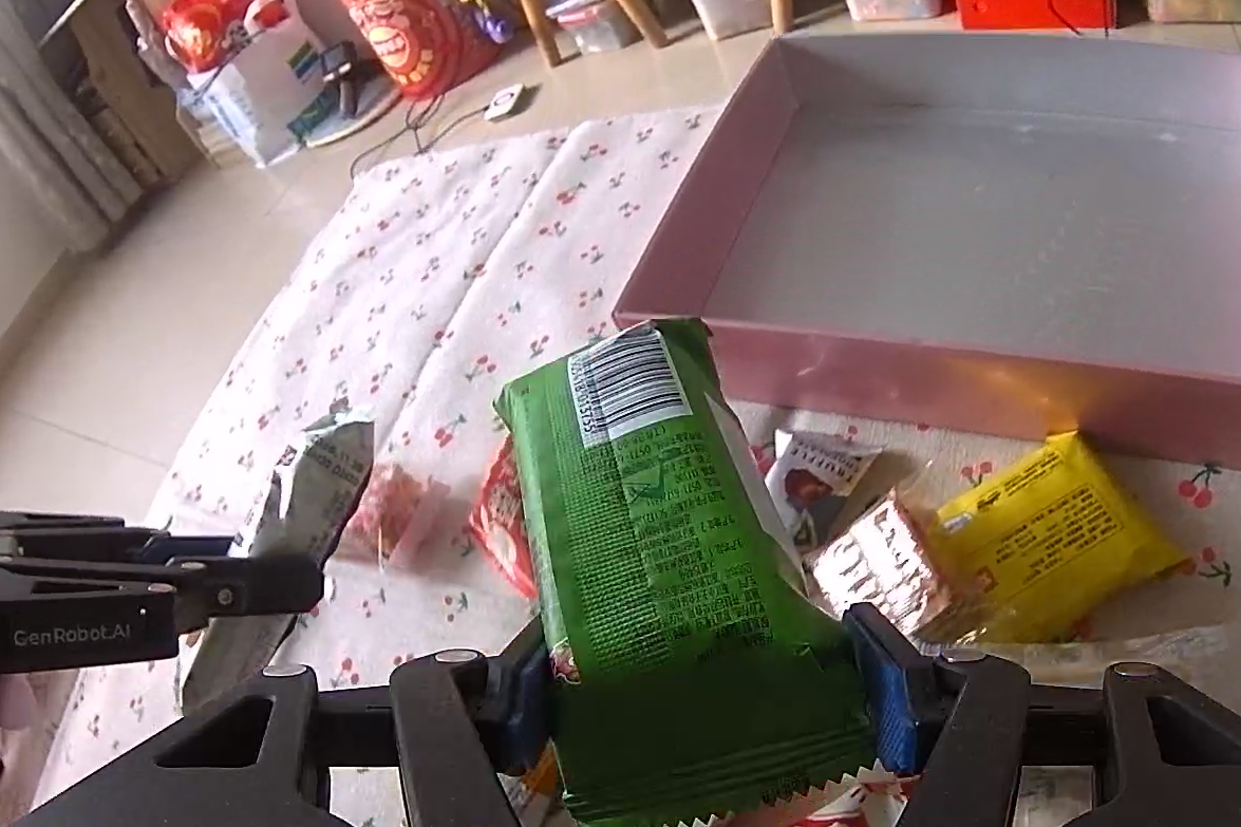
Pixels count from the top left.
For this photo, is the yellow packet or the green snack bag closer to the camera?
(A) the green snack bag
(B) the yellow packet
A
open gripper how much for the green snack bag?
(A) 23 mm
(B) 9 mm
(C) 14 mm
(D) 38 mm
D
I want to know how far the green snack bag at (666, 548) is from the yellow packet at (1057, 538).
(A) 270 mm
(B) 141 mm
B
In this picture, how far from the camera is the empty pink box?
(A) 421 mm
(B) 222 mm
B
